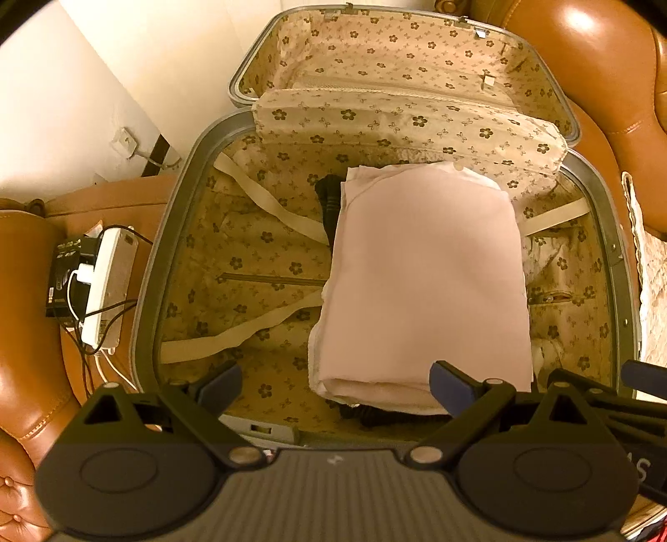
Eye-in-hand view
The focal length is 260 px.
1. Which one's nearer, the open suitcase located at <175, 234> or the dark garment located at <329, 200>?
The open suitcase.
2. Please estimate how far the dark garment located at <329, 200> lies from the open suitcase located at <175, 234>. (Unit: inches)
7.3 inches.
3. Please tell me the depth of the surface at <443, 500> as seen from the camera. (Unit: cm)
3.9 centimetres.
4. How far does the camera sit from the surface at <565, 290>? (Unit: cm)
26.2 centimetres.
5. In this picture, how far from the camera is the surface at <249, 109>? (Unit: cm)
27.2 centimetres.
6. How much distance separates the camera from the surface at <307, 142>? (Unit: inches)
12.3 inches.
